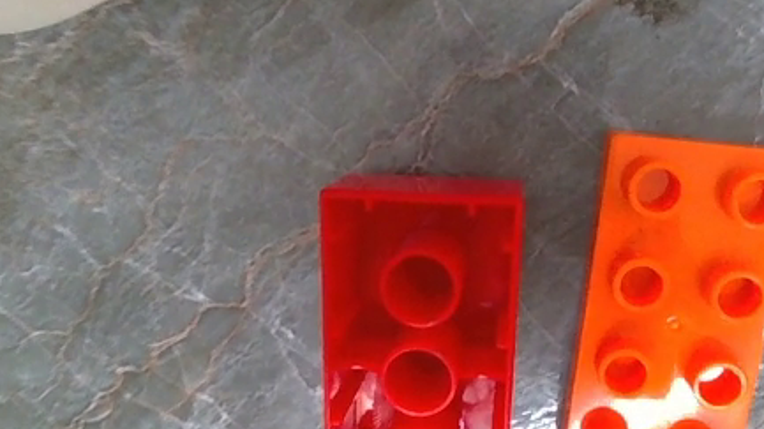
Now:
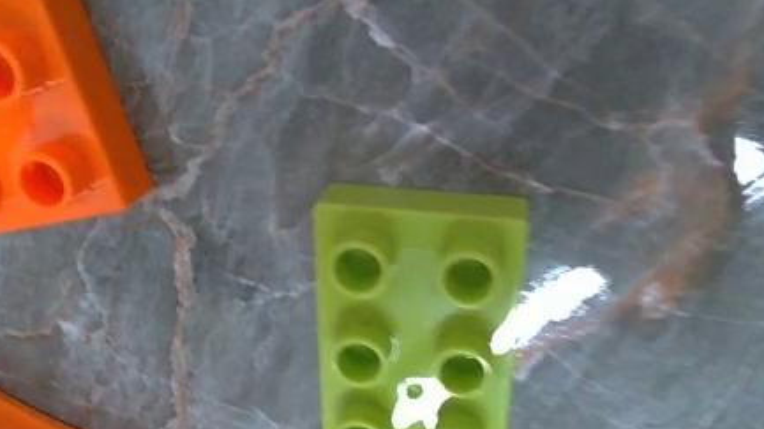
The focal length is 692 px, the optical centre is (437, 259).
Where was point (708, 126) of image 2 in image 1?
out of view
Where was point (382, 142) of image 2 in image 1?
out of view
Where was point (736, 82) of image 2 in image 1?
out of view
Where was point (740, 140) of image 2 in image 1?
out of view
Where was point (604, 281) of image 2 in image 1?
out of view
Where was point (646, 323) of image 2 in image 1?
out of view
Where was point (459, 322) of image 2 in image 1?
out of view
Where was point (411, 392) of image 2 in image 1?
out of view
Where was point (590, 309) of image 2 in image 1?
out of view
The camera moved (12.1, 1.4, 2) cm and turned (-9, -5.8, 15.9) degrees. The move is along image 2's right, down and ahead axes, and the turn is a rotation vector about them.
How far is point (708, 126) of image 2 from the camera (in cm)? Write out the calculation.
Same point in image 1: out of view, so can't triangulate
Depth ≈ 9.8 cm
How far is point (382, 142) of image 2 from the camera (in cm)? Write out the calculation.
Same point in image 1: out of view, so can't triangulate
Depth ≈ 10.5 cm
